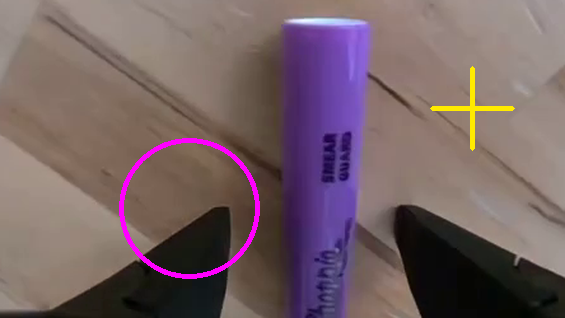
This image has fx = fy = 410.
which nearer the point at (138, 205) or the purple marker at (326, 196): the purple marker at (326, 196)
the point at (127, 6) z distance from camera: 3.8 inches
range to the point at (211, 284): 3.4 inches
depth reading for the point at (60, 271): 5.1 inches
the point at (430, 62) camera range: 3.7 inches
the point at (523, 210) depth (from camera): 4.2 inches
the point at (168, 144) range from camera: 4.3 inches
